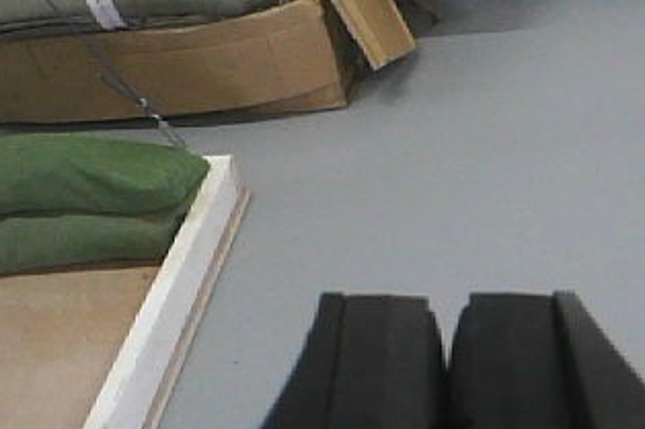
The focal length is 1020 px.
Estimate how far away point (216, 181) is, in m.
1.72
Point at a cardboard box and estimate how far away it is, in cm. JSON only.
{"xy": [290, 58], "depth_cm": 201.3}
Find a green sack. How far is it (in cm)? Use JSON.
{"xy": [17, 173], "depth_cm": 163.2}
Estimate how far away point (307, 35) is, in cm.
199.9
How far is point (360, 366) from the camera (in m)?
0.12
